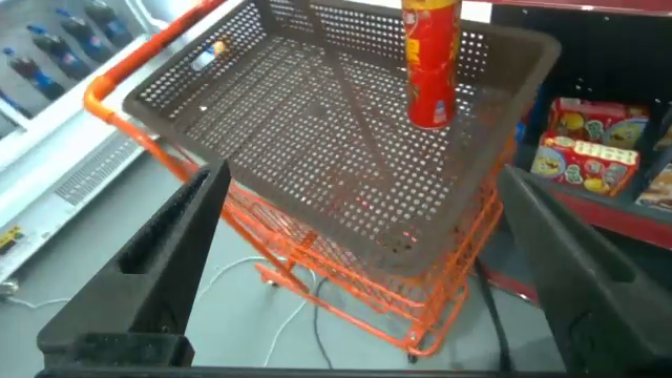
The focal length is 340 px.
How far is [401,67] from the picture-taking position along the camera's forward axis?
0.542m

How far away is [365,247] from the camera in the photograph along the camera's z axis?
12.99 inches

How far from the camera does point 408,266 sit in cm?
30.0

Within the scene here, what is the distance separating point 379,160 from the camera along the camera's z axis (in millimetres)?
450

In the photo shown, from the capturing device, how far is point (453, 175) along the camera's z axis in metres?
0.422

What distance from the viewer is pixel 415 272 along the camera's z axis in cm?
29.7

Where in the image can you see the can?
[431,63]

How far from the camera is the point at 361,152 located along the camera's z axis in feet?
1.502

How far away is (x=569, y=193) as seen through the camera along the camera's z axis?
613 mm
